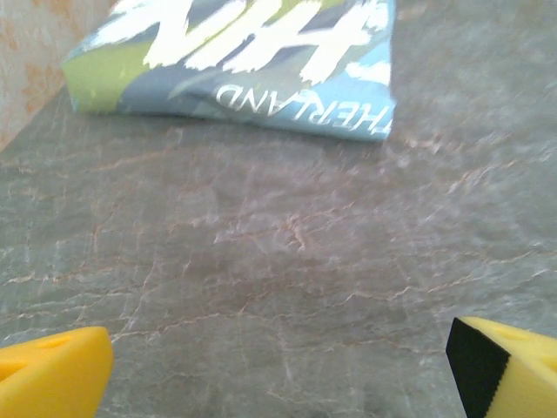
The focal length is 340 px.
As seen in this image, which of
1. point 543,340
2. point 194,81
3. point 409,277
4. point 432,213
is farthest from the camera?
point 194,81

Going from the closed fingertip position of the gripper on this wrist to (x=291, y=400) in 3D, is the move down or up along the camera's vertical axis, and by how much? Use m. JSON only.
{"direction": "down", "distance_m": 0.048}

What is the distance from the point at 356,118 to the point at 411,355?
134 mm

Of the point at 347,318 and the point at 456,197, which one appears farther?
the point at 456,197

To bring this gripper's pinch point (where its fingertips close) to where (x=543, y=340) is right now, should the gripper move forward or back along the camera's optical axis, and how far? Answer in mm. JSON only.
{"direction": "back", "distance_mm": 18}

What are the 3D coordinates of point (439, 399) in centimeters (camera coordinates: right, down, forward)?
(7.0, 8.0, 14.4)

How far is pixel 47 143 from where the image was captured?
0.812 feet

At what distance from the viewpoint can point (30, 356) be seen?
0.245 ft

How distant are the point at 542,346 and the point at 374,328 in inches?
3.68

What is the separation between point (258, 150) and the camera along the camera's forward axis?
23.0cm

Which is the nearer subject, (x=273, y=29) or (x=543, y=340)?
(x=543, y=340)

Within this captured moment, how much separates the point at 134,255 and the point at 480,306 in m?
0.181

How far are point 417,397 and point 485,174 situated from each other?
0.449 feet

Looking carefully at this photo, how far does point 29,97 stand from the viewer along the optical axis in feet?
1.035

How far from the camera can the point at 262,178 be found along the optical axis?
21.6 cm

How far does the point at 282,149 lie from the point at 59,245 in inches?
5.82

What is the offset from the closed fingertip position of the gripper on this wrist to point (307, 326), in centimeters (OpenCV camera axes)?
(1.5, 2.1, 7.0)

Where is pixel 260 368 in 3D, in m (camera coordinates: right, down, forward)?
(-0.006, 0.072, 0.155)

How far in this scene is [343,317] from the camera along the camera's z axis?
6.51 inches

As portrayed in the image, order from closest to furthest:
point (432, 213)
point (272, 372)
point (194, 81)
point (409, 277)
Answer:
point (272, 372), point (409, 277), point (432, 213), point (194, 81)

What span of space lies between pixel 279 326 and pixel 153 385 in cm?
6.3

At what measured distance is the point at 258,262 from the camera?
184 mm

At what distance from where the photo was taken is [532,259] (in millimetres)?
175

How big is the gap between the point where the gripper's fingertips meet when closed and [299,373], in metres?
0.071

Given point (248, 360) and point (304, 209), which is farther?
point (304, 209)

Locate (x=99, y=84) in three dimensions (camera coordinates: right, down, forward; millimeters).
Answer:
(-120, -86, 233)

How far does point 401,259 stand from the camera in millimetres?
180
